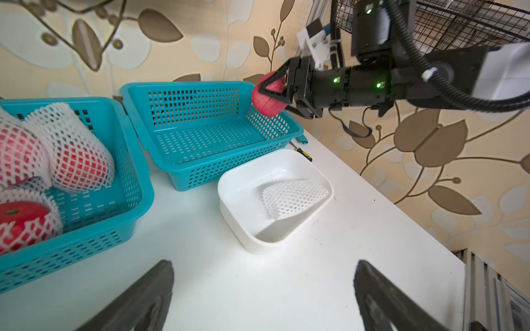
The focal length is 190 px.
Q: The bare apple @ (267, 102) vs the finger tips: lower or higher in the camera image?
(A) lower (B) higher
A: (B) higher
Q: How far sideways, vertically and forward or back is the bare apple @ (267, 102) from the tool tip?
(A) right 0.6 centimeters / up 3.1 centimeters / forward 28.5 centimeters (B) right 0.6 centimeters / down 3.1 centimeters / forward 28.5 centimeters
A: (A) right 0.6 centimeters / up 3.1 centimeters / forward 28.5 centimeters
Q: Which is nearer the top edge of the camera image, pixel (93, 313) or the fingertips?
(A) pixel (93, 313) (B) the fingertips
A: (B) the fingertips
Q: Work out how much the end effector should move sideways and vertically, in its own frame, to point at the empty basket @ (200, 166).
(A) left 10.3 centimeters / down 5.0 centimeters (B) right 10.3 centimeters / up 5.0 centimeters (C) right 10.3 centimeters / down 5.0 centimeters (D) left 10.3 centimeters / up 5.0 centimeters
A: (A) left 10.3 centimeters / down 5.0 centimeters
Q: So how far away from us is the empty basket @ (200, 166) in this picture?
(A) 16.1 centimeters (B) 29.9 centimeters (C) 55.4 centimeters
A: (B) 29.9 centimeters
